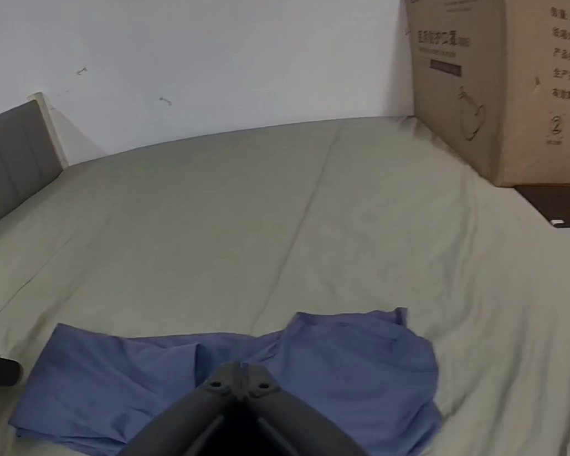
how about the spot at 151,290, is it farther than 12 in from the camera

Yep

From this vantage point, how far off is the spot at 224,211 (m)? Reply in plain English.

Relative to the camera, the spot at 224,211 sits at a depth of 0.595 m.

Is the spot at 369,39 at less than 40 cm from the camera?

Nope

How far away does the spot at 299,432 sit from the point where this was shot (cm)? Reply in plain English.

The spot at 299,432 appears at a camera distance of 6.6 cm.

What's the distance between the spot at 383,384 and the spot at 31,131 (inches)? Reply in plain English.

The spot at 383,384 and the spot at 31,131 sit about 57.4 in from each other.

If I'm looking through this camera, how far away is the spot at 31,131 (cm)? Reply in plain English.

The spot at 31,131 lies at roughly 98.2 cm from the camera.

